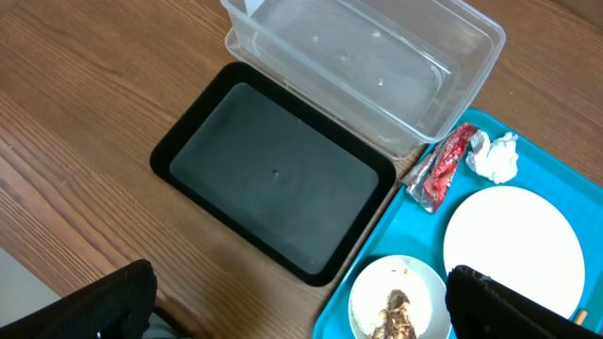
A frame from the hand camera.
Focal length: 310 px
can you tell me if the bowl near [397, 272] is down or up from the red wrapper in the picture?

Down

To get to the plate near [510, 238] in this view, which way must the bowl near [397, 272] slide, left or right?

Right

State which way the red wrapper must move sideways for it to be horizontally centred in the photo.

Left

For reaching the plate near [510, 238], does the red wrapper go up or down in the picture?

Down

